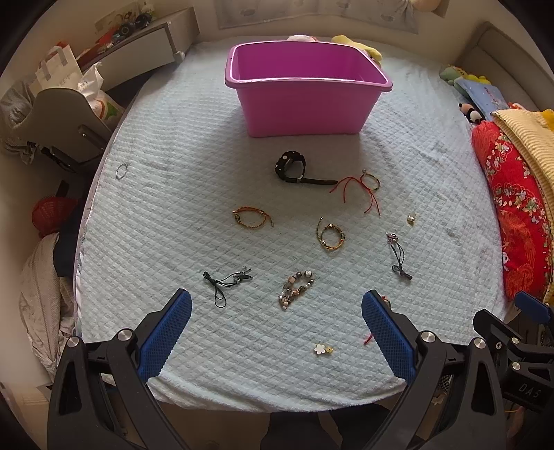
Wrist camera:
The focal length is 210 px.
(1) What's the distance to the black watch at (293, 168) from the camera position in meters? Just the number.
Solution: 0.467
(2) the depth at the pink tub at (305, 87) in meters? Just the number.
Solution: 0.340
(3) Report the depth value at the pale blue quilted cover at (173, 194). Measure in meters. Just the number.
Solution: 0.451
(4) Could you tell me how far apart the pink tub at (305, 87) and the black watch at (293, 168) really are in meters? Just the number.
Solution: 0.187
